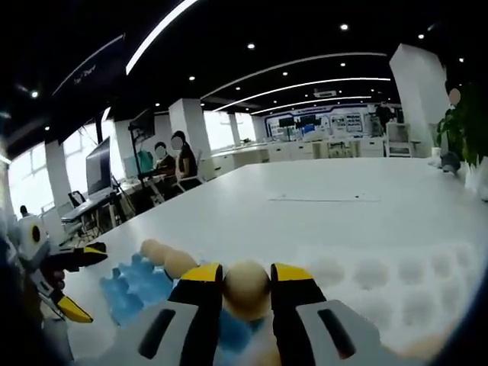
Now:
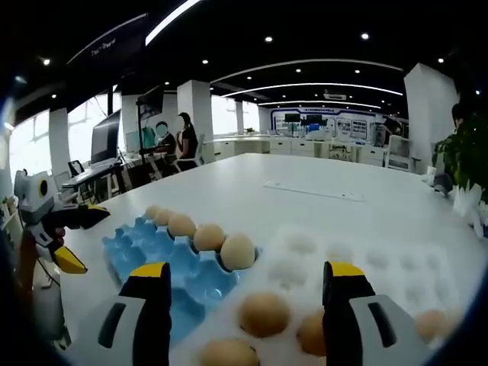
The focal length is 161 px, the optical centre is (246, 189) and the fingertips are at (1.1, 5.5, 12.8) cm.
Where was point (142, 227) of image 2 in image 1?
[139, 266]
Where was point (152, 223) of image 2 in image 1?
[148, 261]
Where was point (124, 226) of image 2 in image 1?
[121, 266]
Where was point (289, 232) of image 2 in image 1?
[306, 257]
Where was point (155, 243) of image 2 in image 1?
[153, 286]
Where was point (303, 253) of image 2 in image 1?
[335, 281]
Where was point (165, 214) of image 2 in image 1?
[159, 252]
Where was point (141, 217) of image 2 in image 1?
[138, 254]
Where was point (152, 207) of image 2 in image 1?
[148, 242]
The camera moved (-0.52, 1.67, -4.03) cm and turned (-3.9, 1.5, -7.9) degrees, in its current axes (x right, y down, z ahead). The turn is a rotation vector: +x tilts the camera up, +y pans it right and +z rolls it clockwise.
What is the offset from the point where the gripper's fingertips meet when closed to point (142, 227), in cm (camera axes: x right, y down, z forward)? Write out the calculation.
Match in image 1: (139, 266)
Lens distortion: too large to triangulate
Estimated depth ≈ 22.8 cm
Right of the camera ≈ -17.6 cm
Down from the camera ≈ 6.5 cm
From the fingertips = (right, down, depth) − fingertips = (-17.6, 6.5, 22.8) − (1.1, 5.5, 12.8) = (-18.7, 1.0, 10.0) cm
Between the fingers? no
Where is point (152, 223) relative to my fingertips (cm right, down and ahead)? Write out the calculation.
Match in image 1: (148, 261)
Lens distortion: too large to triangulate
Estimated depth ≈ 23.5 cm
Right of the camera ≈ -15.9 cm
Down from the camera ≈ 5.7 cm
From the fingertips = (right, down, depth) − fingertips = (-15.9, 5.7, 23.5) − (1.1, 5.5, 12.8) = (-17.0, 0.2, 10.7) cm
Between the fingers? no
